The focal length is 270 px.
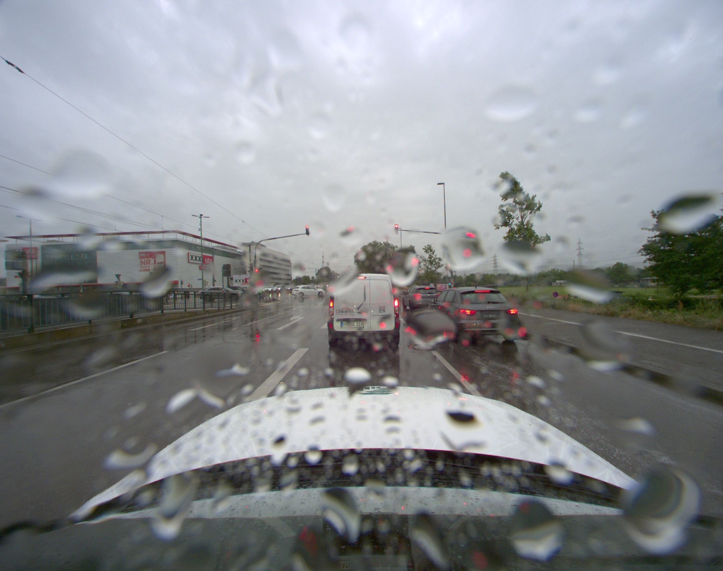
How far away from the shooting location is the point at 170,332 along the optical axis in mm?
11363

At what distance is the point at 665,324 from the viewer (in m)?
7.44

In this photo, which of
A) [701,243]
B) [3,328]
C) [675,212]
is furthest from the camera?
[675,212]

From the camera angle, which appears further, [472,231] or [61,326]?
[472,231]

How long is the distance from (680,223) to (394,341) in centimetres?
4048

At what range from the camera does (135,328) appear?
9.20m

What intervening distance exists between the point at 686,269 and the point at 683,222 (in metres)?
6.23

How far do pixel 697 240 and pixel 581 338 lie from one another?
1394 inches

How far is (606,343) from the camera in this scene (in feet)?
19.6

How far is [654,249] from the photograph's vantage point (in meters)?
30.4

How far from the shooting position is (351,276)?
6.37 m

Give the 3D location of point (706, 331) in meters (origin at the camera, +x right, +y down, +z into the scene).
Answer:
(8.16, 1.12, 6.49)

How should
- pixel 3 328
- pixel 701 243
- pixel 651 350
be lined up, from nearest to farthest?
pixel 651 350 → pixel 3 328 → pixel 701 243

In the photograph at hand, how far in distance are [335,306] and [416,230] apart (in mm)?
18898

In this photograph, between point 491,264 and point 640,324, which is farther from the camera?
point 491,264

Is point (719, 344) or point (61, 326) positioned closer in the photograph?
point (719, 344)

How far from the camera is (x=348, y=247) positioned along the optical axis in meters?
6.26

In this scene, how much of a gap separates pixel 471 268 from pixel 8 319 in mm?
24100

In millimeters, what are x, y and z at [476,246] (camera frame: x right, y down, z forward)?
(9282, -3113, 22747)

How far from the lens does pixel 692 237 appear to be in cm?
2974

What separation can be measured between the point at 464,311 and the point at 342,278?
3152mm

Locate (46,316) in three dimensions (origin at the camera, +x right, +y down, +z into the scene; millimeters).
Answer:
(-8406, 847, 7110)

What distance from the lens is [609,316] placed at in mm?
9267
